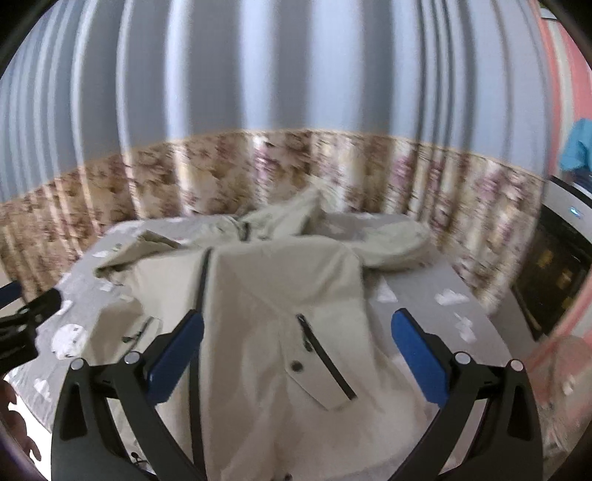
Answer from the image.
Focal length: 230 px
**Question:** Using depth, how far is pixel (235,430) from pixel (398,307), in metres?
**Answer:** 0.311 metres

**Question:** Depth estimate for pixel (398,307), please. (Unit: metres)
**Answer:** 0.351 metres

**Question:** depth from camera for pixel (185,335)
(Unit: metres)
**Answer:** 0.089 metres

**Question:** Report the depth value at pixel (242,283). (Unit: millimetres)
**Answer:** 303 millimetres

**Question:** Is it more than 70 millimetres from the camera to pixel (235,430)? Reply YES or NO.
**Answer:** YES

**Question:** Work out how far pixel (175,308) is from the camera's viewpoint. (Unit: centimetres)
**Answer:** 26.3 centimetres

